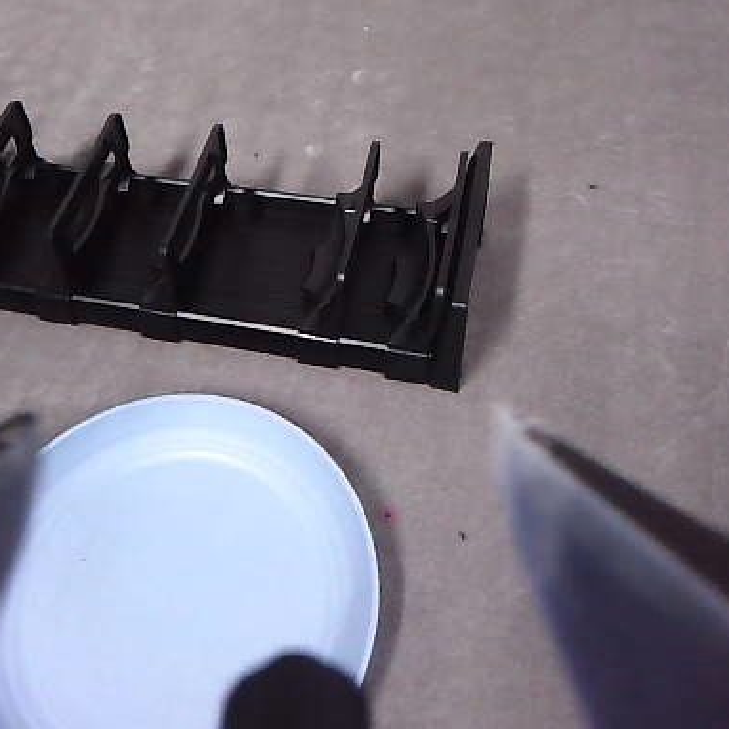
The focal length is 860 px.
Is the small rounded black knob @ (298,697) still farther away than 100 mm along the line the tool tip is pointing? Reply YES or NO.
YES
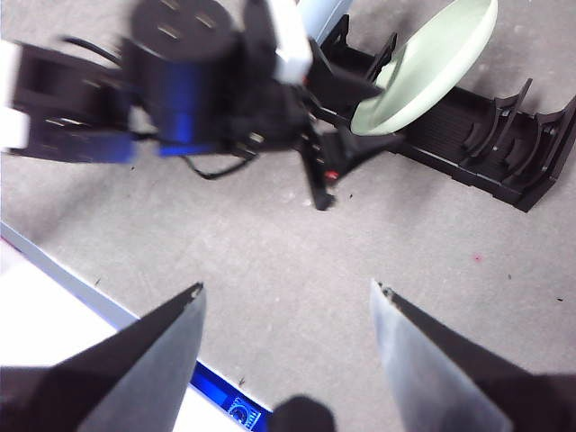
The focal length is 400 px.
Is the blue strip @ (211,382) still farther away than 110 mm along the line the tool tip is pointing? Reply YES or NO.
YES
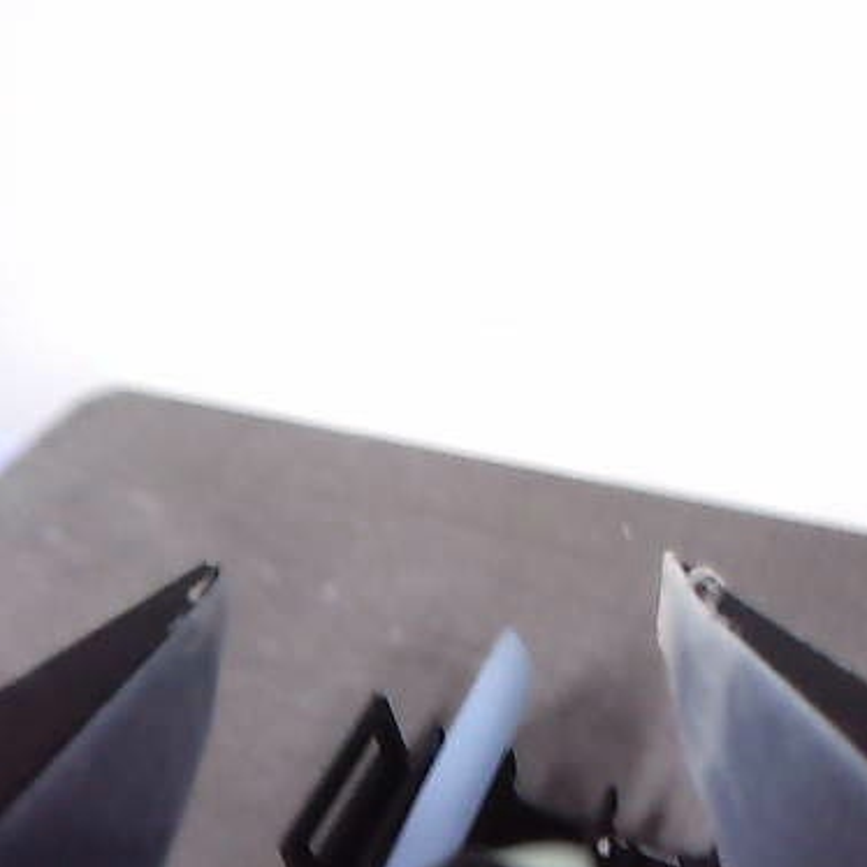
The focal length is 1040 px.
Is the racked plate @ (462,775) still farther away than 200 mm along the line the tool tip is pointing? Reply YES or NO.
YES
